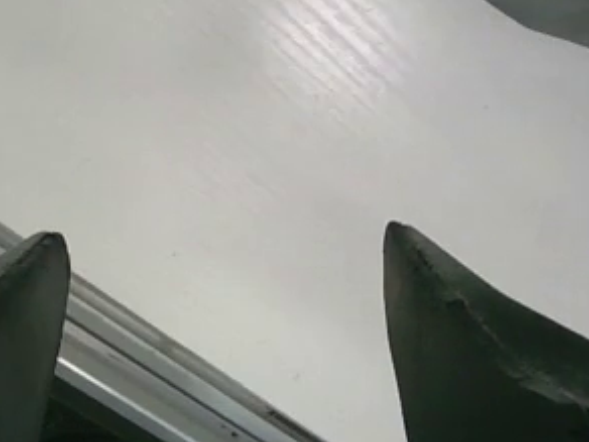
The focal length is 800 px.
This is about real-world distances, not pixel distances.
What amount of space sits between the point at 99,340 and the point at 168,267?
0.048m

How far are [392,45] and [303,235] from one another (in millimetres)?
77

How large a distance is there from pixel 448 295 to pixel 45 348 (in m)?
0.068

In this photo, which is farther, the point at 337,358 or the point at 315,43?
the point at 337,358

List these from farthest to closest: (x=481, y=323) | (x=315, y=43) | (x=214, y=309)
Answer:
(x=214, y=309)
(x=315, y=43)
(x=481, y=323)

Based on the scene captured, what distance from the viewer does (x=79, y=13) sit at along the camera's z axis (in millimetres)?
241

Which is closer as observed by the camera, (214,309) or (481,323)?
(481,323)

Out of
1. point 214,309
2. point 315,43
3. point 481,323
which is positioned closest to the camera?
point 481,323

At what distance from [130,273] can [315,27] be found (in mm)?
119

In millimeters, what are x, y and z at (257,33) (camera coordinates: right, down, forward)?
(-12, -58, 242)

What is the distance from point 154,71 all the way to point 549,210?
5.52 inches

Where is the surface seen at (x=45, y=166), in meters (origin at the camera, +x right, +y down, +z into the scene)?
(-0.087, -0.019, 0.273)

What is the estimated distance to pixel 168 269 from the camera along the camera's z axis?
29.7 centimetres

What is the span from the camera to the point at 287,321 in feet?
1.012

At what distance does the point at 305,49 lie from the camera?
0.804 feet

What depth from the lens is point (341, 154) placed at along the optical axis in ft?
0.872

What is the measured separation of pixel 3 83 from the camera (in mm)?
256

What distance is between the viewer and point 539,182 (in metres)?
0.269

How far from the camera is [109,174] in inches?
10.80

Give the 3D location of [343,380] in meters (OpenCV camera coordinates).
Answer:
(0.019, 0.062, 0.324)

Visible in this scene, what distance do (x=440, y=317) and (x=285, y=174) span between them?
6.55 inches

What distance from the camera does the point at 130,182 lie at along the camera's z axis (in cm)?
27.6

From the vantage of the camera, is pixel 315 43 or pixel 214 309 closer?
pixel 315 43
